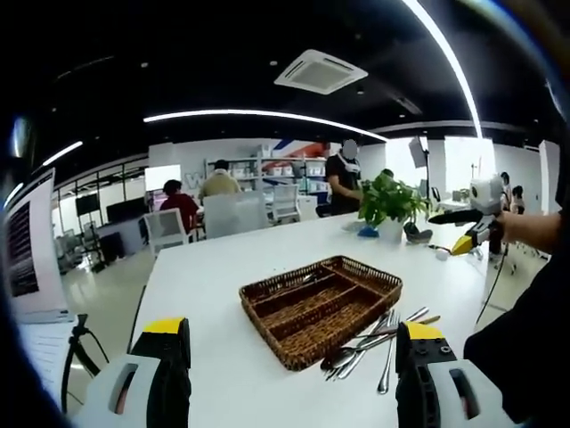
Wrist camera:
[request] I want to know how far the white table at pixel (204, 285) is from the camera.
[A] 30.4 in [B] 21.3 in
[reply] [B] 21.3 in
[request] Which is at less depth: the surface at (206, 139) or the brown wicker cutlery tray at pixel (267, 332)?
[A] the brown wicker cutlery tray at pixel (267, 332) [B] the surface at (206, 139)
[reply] [A] the brown wicker cutlery tray at pixel (267, 332)
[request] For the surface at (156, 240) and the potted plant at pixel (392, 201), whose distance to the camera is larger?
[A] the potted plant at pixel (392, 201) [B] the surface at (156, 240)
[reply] [B] the surface at (156, 240)
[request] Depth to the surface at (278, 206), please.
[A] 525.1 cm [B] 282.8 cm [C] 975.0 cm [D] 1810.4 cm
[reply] [B] 282.8 cm
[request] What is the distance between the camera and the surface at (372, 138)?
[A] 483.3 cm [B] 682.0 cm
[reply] [A] 483.3 cm
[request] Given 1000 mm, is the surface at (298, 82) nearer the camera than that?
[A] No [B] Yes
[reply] [A] No
